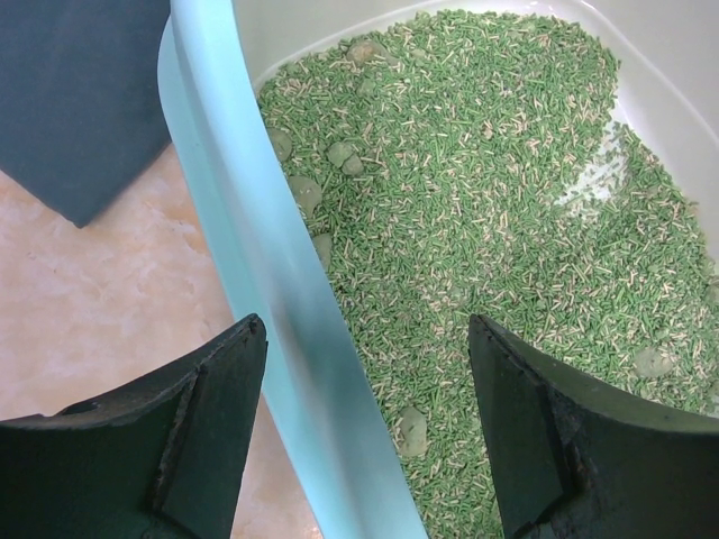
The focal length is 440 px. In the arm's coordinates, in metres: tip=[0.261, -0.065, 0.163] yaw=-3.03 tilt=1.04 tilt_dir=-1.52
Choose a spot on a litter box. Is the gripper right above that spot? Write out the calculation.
Litter box: at (223, 47)
Spot straight below the gripper: (350, 334)
Offset right in the image ≈ -0.049 m
Offset up in the image ≈ 0.089 m
Image right, in the arm's axes = (cos(yaw), sin(yaw)) = (cos(-3.03), sin(-3.03)) = (-0.994, -0.111)
Image up, in the arm's axes = (-sin(yaw), cos(yaw)) = (0.111, -0.994)
Move = offset right × image right + offset up × image up = -0.049 × (-0.994, -0.111) + 0.089 × (0.111, -0.994) = (0.059, -0.083) m
Goal = tip + move = (0.261, -0.065) + (0.059, -0.083) = (0.320, -0.148) m
Length of the move = √(0.059² + (-0.083)²) = 0.102 m
Lined up (within 0.02 m)? 0.102 ≥ 0.02, so no
